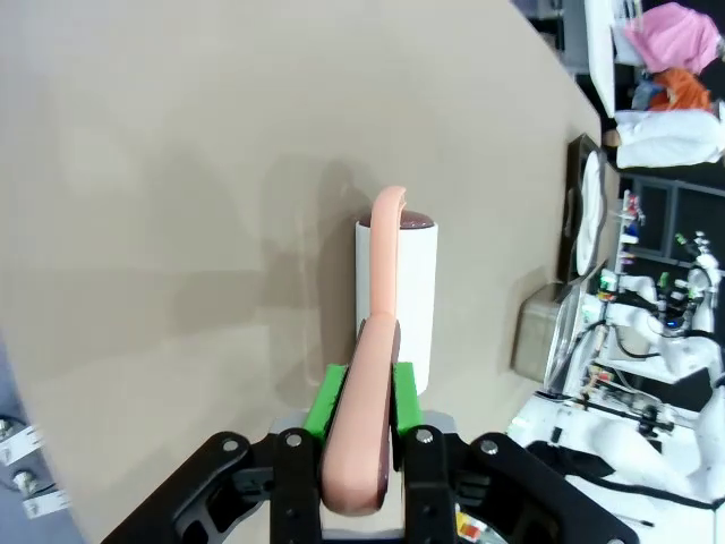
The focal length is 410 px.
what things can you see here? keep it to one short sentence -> there's a pink-handled roller in a gripper over a beige table, a metal container, some piled cloth and white robot arms.
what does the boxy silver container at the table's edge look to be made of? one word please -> metal
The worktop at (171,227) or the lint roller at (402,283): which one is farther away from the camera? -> the lint roller
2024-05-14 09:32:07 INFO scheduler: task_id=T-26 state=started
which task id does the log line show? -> it's T-26
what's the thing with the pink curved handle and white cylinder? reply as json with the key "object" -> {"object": "lint roller"}
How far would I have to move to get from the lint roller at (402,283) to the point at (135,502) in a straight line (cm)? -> about 17 centimeters
